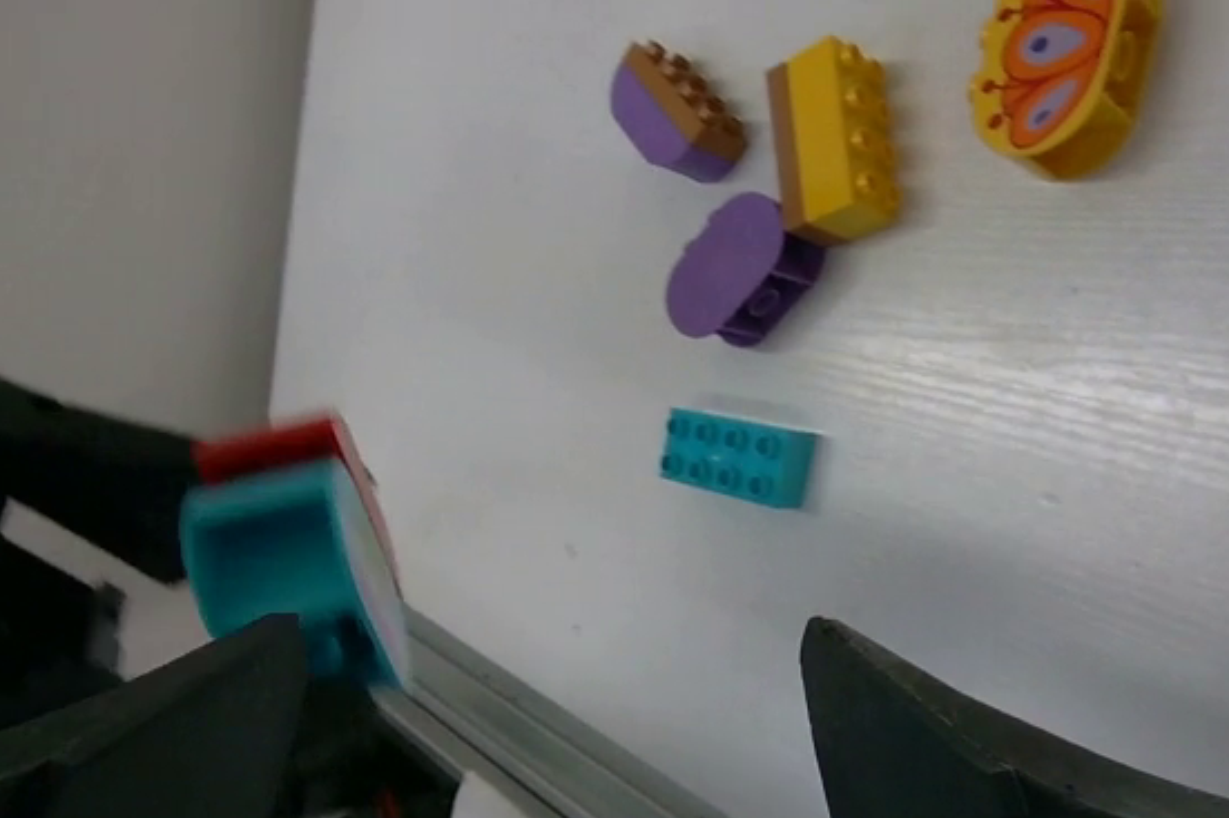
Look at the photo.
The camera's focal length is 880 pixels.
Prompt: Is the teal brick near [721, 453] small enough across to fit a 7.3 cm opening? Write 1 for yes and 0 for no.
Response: 1

